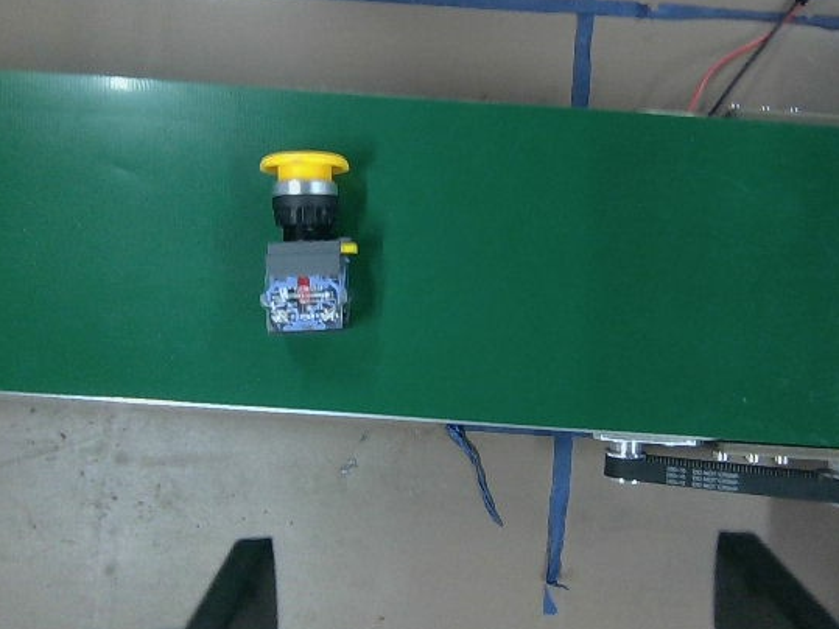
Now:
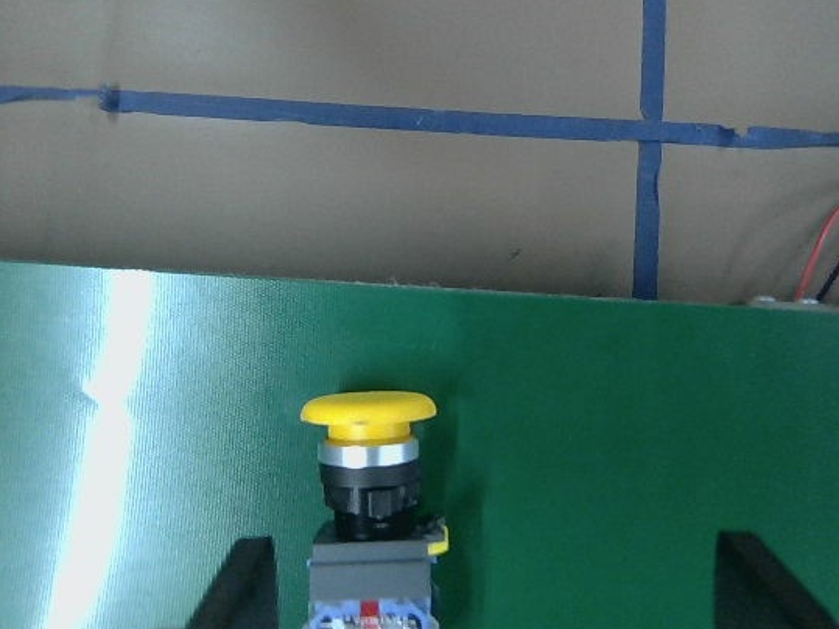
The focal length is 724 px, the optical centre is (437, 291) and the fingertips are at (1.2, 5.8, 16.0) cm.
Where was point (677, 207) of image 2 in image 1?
[604, 62]
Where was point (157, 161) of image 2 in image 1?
[214, 24]
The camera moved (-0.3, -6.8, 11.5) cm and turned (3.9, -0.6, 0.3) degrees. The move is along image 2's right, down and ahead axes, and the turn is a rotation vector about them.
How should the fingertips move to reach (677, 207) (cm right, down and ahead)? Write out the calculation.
In image 1: (604, 62)
Lens distortion: small
Without the rotation = (604, 62) rotated by (-3.9, 0.6, -0.3) degrees = (608, 114)
Shift in y = 114 − 207 = -93 px
Pixels from centre = 114 − 291 = -177 px
Depth = (focal length × move down − pixels from centre × move ahead) ÷ shift = (724 × (-6.8) − (-177) × 11.5) ÷ (-93) = (-4923.2 − (-2035.5)) ÷ (-93) = -2887.7 ÷ (-93) = 31.1 cm
Right of the camera = (x − centre x) × depth ÷ focal length = (677 − 437) × 31.1 ÷ 724 = 10.3 cm
Down from the camera = (y − centre y) × depth ÷ focal length = (207 − 291) × 31.1 ÷ 724 = -3.6 cm
Offset = (right, down, depth) − fingertips = (10.3, -3.6, 31.1) − (1.2, 5.8, 16.0) = (9.1, -9.4, 15.1) cm
Between the fingers? no
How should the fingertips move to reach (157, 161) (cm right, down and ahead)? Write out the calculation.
In image 1: (214, 24)
Lens distortion: small
Without the rotation = (214, 24) rotated by (-3.9, 0.6, -0.3) degrees = (226, 81)
Shift in y = 81 − 161 = -80 px
Pixels from centre = 81 − 291 = -210 px
Depth = (focal length × move down − pixels from centre × move ahead) ÷ shift = (724 × (-6.8) − (-210) × 11.5) ÷ (-80) = (-4923.2 − (-2415)) ÷ (-80) = -2508.2 ÷ (-80) = 31.4 cm
Right of the camera = (x − centre x) × depth ÷ focal length = (157 − 437) × 31.4 ÷ 724 = -12.1 cm
Down from the camera = (y − centre y) × depth ÷ focal length = (161 − 291) × 31.4 ÷ 724 = -5.6 cm
Offset = (right, down, depth) − fingertips = (-12.1, -5.6, 31.4) − (1.2, 5.8, 16.0) = (-13.3, -11.4, 15.4) cm
Between the fingers? no
